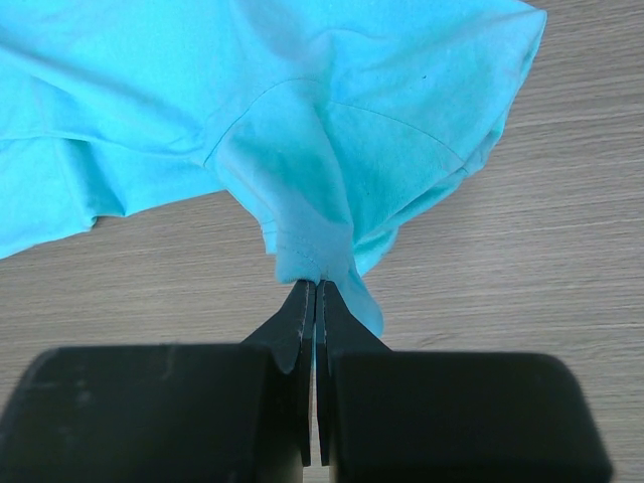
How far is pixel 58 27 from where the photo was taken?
259 millimetres

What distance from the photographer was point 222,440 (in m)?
0.030

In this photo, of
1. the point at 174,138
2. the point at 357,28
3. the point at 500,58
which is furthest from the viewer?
the point at 174,138

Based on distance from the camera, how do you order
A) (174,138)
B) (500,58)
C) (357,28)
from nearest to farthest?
(500,58), (357,28), (174,138)

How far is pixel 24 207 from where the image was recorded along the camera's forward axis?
29.4 cm

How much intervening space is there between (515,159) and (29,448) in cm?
26.1

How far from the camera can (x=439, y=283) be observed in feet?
0.860

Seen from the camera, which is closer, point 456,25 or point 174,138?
point 456,25

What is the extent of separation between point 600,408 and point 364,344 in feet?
0.876

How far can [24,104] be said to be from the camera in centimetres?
27.3

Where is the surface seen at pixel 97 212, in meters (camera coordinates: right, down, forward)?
(-0.157, -0.020, 0.272)

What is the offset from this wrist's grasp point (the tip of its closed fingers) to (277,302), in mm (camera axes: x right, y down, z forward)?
(-30, 26, 132)

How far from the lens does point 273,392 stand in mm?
44

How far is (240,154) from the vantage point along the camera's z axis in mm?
218

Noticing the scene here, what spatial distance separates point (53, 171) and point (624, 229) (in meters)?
0.386

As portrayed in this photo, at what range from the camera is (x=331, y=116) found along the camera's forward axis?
241 mm

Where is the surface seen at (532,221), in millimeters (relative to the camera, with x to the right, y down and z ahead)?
(132, -12, 246)

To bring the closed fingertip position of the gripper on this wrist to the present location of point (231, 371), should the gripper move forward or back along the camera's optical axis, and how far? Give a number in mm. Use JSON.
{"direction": "back", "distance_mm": 116}

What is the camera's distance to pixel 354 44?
0.763 ft

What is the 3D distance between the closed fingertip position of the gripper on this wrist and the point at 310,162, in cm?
9.3

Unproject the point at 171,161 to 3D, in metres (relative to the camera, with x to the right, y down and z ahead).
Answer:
(-0.103, -0.054, 0.267)

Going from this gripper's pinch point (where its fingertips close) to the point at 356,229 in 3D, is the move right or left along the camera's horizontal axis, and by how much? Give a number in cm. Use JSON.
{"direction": "right", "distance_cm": 2.3}

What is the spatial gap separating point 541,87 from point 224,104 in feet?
0.624

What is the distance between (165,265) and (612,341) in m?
0.310

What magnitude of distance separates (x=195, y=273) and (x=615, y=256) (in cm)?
27.9

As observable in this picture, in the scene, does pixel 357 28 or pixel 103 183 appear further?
pixel 103 183

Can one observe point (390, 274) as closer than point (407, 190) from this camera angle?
No
